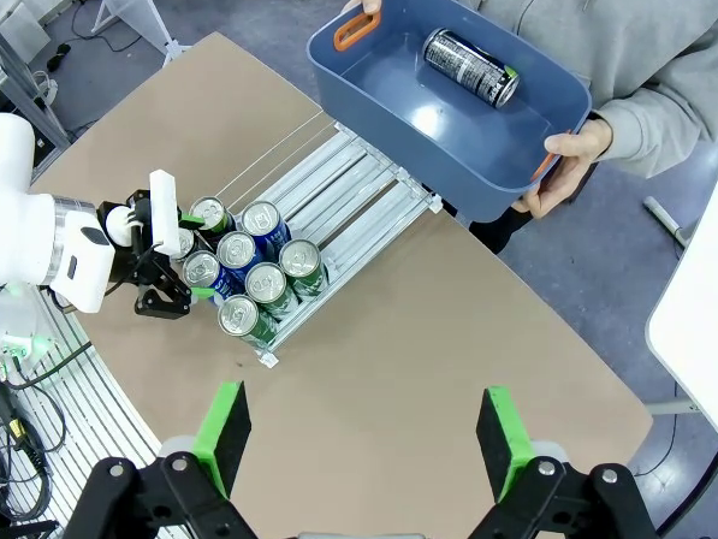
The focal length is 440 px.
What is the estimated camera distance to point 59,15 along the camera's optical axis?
2175 mm

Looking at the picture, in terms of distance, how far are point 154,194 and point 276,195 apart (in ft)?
1.208

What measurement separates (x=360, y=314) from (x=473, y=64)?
15.45 inches

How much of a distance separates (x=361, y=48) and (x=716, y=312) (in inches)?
31.84

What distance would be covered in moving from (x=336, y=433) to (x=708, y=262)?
0.792 metres

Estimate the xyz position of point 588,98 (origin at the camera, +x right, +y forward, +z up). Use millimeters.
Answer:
(265, 424, 198)

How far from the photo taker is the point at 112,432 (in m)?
0.725

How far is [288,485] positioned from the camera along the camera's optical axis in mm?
580

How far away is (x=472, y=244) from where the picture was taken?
68.5 centimetres

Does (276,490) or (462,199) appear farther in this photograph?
(276,490)

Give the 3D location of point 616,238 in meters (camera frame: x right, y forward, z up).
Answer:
(1.111, 1.639, 0.134)

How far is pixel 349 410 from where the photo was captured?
61.3 centimetres

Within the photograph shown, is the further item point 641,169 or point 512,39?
point 641,169

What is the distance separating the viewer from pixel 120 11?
1841 millimetres

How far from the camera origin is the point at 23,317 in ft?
2.446

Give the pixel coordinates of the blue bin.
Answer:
(381, 108)

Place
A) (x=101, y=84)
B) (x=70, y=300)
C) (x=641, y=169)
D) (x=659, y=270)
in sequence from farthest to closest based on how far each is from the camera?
1. (x=101, y=84)
2. (x=659, y=270)
3. (x=641, y=169)
4. (x=70, y=300)

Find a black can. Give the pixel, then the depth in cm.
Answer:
(472, 66), 48.9 cm

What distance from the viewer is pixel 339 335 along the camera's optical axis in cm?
64.7
